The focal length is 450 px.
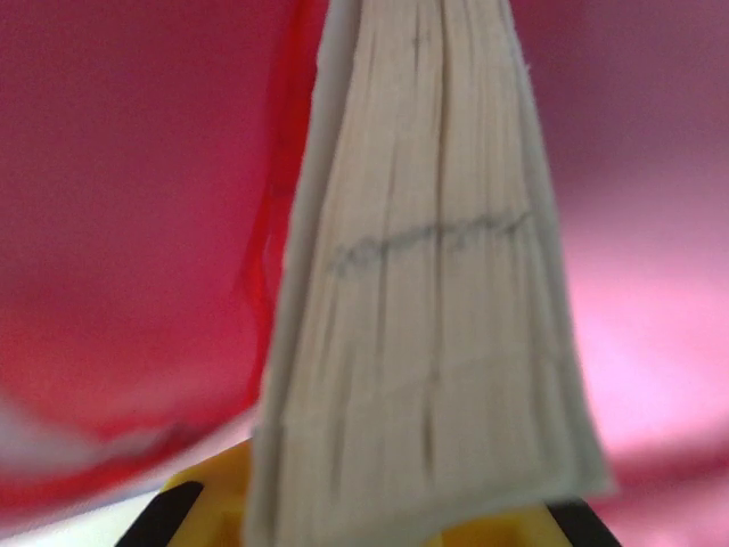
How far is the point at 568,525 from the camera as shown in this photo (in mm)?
55

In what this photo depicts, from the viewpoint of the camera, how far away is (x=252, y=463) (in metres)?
0.067

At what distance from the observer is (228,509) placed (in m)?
0.057

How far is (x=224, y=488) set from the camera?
0.062m

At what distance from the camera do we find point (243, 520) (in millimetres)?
57

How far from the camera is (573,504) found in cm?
5.9

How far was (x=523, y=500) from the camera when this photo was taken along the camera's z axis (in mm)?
58

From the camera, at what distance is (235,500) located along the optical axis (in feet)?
0.195

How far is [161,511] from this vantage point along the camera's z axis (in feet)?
0.187
